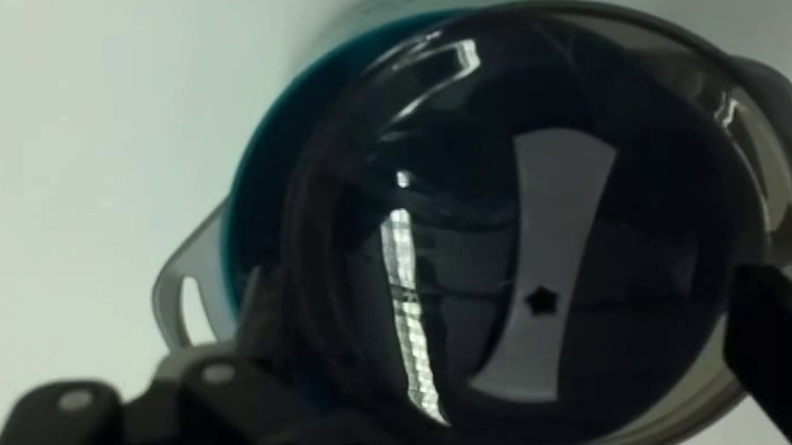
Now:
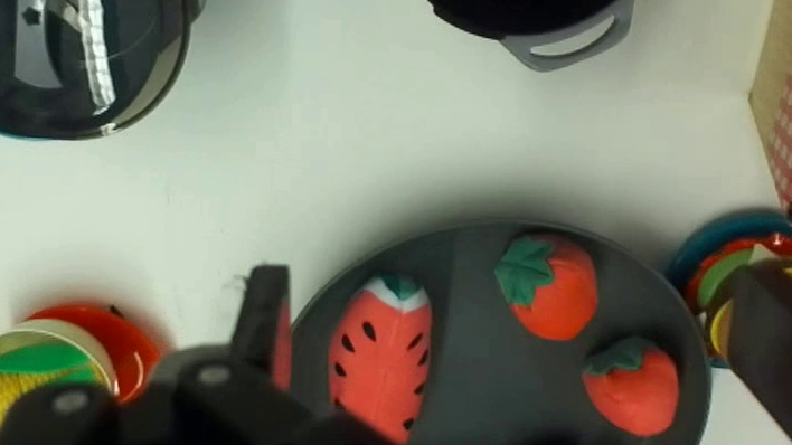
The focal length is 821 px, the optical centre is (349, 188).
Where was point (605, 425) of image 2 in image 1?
out of view
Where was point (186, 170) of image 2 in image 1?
hidden
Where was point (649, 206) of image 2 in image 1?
out of view
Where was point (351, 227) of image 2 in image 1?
out of view
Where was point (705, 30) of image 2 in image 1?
out of view
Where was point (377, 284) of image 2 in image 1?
out of view
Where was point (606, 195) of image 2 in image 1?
out of view
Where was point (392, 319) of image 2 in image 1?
out of view
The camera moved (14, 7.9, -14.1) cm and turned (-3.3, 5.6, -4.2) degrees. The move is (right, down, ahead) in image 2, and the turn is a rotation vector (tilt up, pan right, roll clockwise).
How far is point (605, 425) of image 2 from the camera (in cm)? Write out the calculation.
Match in image 1: out of view, so can't triangulate
Depth by eye ≈ 49.3 cm
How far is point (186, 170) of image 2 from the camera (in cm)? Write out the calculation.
Match in image 1: hidden, so can't triangulate
Depth by eye ≈ 44.2 cm
